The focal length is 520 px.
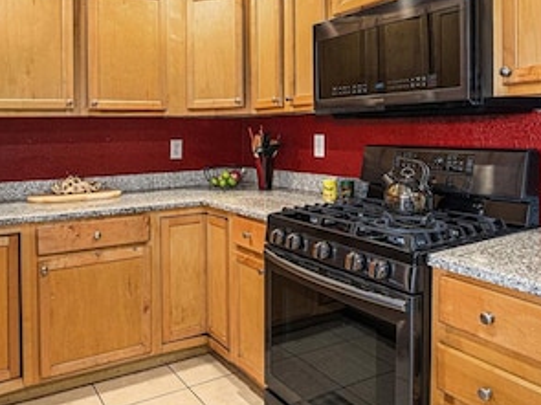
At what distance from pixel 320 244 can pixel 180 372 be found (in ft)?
4.69

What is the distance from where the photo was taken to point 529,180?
6.91 feet

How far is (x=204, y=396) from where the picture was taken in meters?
2.79

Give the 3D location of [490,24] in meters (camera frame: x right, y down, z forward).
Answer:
(0.79, -0.65, 1.89)

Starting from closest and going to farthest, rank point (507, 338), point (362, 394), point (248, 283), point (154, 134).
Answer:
point (507, 338)
point (362, 394)
point (248, 283)
point (154, 134)

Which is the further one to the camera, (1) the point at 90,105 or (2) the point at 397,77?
(1) the point at 90,105

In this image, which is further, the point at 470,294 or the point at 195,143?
the point at 195,143

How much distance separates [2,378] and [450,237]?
2.15m

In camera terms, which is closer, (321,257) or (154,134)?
(321,257)

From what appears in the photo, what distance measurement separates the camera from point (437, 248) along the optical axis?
1779 mm

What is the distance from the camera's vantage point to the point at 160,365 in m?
3.10

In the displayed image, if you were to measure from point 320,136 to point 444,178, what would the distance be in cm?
104

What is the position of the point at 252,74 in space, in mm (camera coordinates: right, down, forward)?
(-120, -809, 3190)

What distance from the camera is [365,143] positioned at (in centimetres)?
291

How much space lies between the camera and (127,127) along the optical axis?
3401mm

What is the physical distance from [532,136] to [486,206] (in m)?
0.33

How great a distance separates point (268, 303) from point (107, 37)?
179 centimetres

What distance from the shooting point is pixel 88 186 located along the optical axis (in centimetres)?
309

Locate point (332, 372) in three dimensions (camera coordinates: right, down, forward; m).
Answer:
(0.23, 0.63, 2.13)

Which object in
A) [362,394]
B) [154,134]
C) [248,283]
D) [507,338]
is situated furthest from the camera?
[154,134]

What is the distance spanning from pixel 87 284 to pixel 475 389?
1.88 m

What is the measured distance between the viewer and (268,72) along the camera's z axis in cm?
304

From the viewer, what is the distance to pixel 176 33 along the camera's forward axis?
317 cm
